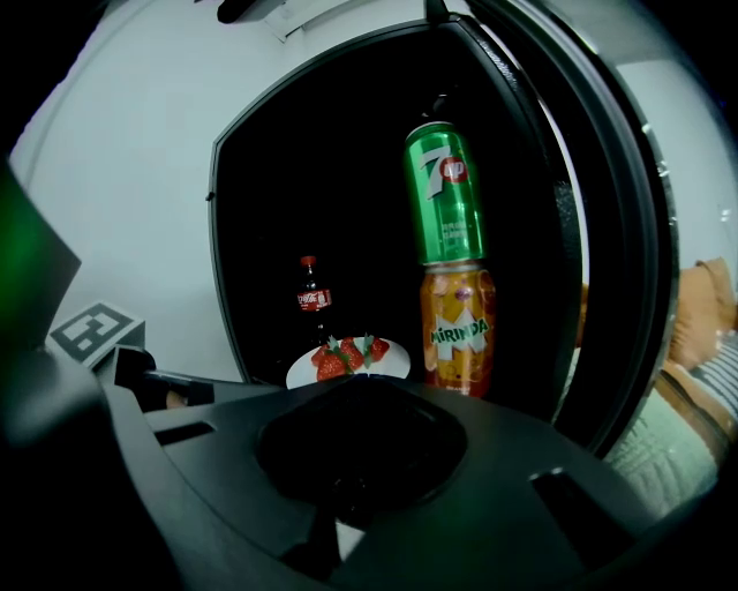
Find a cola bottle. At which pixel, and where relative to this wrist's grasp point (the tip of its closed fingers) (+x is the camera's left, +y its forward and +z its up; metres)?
[309,301], offset (0.088, 0.158, 0.039)

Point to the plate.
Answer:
(389, 361)

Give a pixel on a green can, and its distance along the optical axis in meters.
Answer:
(444, 197), 0.090 meters

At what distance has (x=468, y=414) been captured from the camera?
0.056 metres

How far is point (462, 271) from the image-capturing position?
0.096 meters

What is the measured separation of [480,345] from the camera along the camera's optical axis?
9.4 cm

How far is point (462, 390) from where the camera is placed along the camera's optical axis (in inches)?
3.97

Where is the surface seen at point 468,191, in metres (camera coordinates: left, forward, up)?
(-0.057, 0.085, 0.059)

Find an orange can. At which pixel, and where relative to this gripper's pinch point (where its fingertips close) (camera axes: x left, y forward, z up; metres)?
[458, 329], offset (-0.060, -0.009, 0.031)

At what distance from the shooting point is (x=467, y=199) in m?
0.086

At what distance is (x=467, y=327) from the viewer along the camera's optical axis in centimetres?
9.5

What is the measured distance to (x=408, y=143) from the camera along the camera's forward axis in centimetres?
9.9

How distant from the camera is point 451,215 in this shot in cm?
9.0
